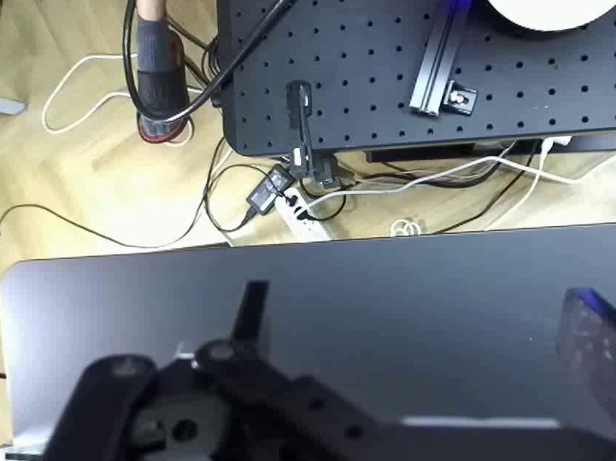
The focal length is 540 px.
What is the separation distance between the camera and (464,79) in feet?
1.994

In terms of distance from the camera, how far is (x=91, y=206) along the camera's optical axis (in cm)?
190.0

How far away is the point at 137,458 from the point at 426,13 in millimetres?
626

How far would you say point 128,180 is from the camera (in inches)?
73.33

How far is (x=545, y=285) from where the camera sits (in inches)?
26.08

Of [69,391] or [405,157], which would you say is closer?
[69,391]

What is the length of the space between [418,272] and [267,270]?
20.9 cm

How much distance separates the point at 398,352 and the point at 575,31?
0.432m

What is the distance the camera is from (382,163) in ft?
5.543

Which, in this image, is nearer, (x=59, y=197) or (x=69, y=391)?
(x=69, y=391)

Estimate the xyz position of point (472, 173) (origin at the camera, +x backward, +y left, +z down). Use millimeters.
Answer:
(-1631, -499, -173)

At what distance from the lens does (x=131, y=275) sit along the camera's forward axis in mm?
815

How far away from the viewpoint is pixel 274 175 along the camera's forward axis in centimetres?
177.7

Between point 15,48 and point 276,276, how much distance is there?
5.644 feet

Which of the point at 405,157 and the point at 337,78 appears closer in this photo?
the point at 337,78

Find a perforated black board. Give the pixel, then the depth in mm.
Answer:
(358, 65), 643 mm

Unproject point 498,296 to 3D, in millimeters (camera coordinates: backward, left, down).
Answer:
(-677, -242, 84)

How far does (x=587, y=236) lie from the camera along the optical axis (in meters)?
0.650
